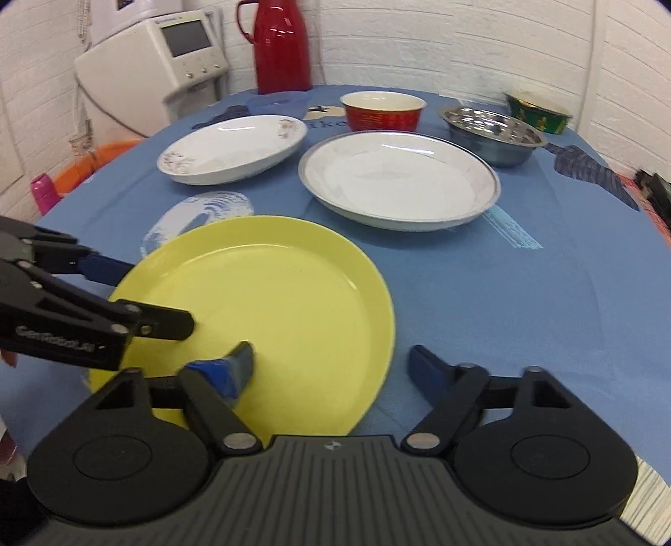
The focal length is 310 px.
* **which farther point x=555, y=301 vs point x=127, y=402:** point x=555, y=301
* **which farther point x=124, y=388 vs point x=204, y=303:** point x=204, y=303
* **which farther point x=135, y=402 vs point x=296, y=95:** point x=296, y=95
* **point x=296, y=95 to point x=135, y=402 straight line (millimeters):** 650
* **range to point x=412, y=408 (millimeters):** 141
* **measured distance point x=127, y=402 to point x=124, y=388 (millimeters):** 4
